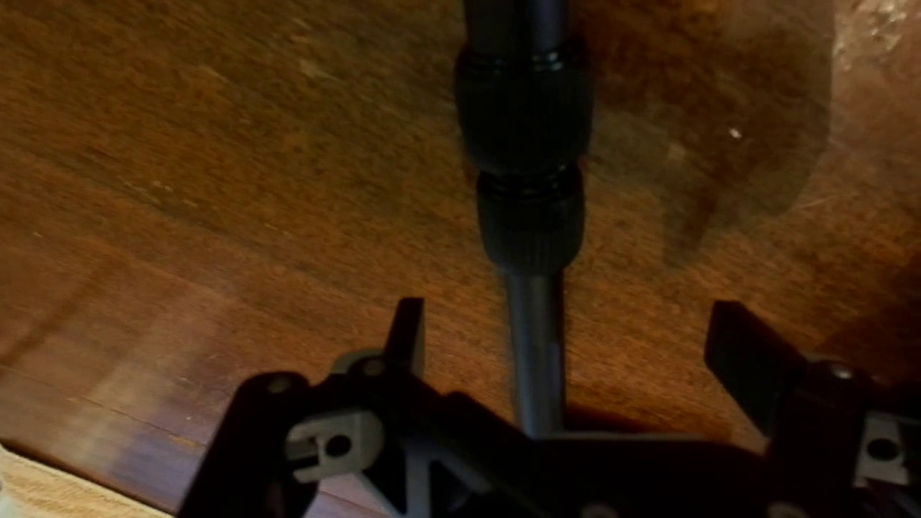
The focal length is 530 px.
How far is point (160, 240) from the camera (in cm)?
22.5
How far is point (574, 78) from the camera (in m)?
0.124
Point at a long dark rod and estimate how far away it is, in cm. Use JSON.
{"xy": [532, 290], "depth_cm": 17.5}
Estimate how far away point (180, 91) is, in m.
0.175
